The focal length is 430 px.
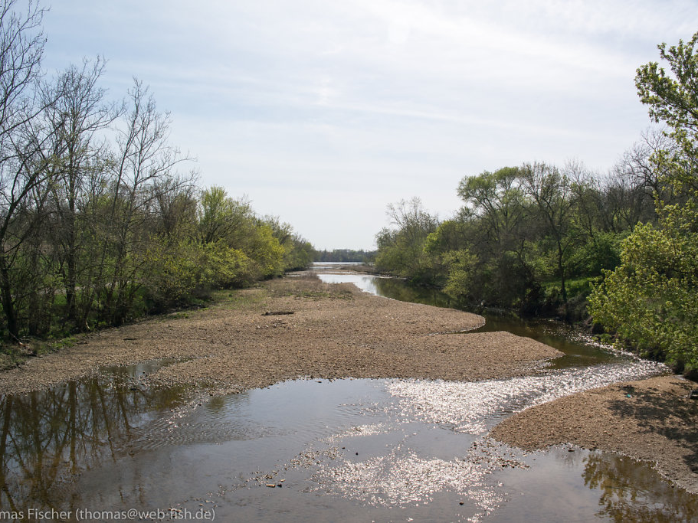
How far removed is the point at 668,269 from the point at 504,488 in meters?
8.54

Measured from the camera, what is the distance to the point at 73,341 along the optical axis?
61.3ft

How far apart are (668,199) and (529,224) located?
9572mm

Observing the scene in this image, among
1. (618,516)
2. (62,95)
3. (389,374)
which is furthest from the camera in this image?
(62,95)

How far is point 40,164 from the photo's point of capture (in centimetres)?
1617

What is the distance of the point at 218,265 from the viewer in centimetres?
3580

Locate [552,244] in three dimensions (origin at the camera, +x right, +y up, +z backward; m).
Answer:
(15.56, 1.28, -32.68)

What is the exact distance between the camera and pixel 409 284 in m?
62.6

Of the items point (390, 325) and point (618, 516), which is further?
point (390, 325)

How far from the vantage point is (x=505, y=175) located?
156 ft

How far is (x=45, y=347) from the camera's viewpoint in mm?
17125

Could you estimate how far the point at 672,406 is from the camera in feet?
36.6

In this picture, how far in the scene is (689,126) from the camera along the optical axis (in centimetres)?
1075

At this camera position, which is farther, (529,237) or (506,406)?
(529,237)

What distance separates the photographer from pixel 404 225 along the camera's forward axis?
7784 centimetres

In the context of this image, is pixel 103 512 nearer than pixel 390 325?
Yes

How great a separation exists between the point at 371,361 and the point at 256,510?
31.4ft

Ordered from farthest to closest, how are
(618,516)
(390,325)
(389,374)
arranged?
1. (390,325)
2. (389,374)
3. (618,516)

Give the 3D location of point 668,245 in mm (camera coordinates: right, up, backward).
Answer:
(8339, 418, -11148)

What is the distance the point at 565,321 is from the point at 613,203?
13.1 metres

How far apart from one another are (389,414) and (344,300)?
24065 millimetres

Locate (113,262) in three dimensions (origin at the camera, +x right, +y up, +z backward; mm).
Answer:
(-11994, -43, -22048)

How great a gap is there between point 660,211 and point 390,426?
986 cm
